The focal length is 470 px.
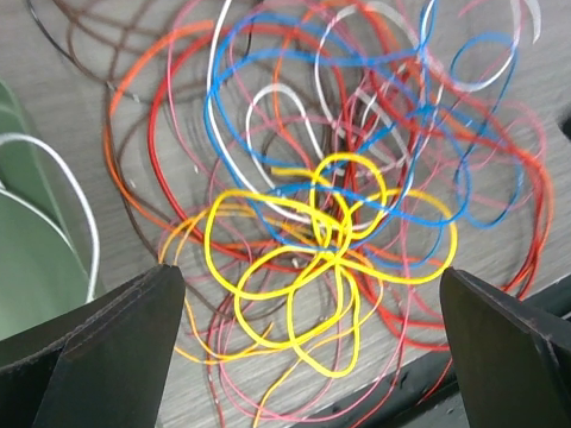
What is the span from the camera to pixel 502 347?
9.7 centimetres

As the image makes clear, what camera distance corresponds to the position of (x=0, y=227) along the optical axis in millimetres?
235

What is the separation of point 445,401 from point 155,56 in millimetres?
305

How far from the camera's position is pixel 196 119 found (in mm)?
267

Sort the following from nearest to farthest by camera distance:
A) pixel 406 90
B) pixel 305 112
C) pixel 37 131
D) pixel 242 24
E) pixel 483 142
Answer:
pixel 37 131 → pixel 242 24 → pixel 305 112 → pixel 406 90 → pixel 483 142

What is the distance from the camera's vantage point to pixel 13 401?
69 mm

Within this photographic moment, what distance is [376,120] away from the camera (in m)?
0.30

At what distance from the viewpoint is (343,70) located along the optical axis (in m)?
0.29

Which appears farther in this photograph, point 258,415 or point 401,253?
point 401,253

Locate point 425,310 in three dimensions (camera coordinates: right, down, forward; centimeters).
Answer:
(10.0, 7.0, 32.8)

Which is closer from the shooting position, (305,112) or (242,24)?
(242,24)

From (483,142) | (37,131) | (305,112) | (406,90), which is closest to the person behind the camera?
(37,131)

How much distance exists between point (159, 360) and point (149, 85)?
6.77 inches

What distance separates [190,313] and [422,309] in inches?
6.42

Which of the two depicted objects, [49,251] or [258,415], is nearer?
[49,251]

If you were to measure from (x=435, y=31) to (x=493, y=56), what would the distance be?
55 mm

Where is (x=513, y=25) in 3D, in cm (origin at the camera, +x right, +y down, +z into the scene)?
(17.4, -14.5, 34.5)

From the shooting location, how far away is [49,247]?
0.796ft

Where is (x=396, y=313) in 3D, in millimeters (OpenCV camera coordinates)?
(77, 69, 319)

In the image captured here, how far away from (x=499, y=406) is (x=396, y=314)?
22.3 cm

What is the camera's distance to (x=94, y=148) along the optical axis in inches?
9.81

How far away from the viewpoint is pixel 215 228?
10.70 inches

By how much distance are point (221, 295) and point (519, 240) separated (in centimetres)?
23.8
